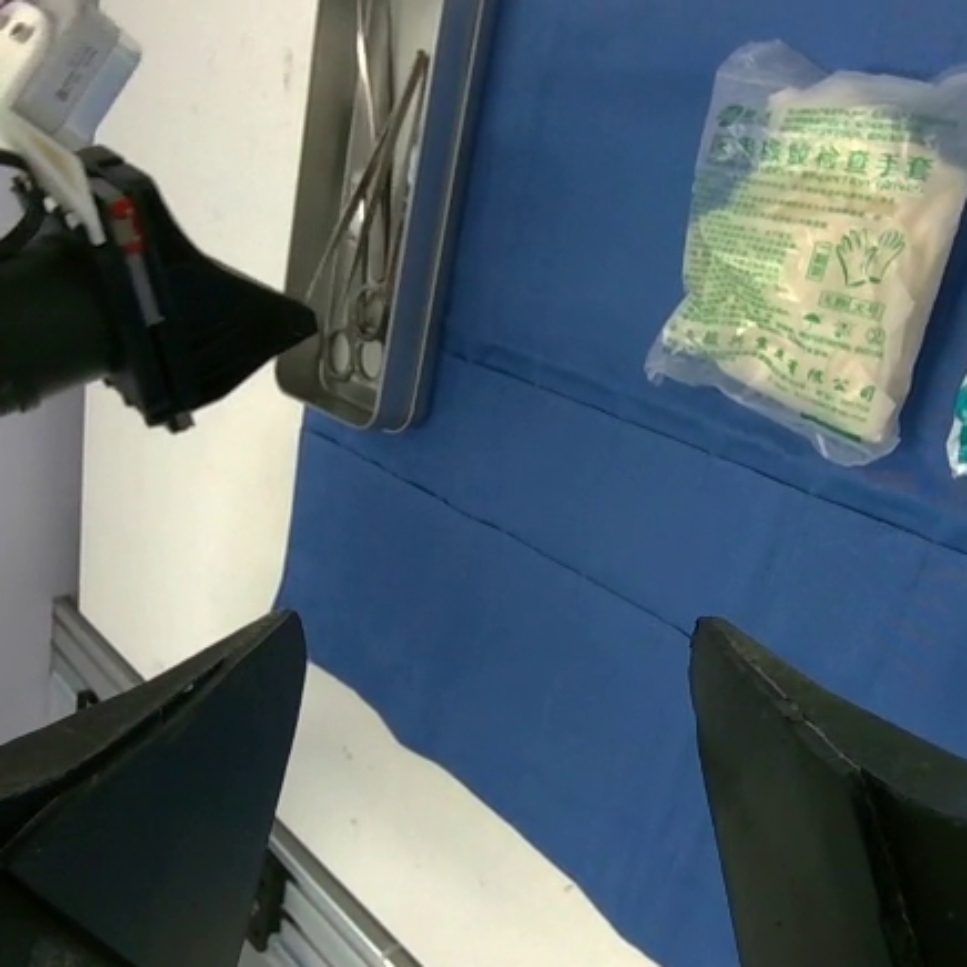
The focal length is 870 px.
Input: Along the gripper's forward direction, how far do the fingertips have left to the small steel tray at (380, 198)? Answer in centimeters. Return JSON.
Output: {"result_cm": 31.0}
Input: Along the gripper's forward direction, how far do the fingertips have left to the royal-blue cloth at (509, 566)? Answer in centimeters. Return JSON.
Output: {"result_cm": 15.3}
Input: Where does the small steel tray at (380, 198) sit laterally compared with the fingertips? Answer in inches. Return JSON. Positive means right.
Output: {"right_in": -2.6}
